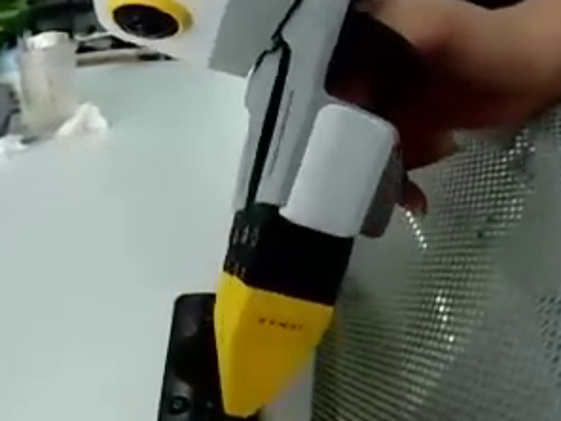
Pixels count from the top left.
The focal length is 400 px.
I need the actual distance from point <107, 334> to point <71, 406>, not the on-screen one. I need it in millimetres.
44mm or so.
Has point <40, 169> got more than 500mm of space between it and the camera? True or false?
false
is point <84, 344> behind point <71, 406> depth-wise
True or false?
true
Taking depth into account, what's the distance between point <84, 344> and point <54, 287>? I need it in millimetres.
Close to 54mm.
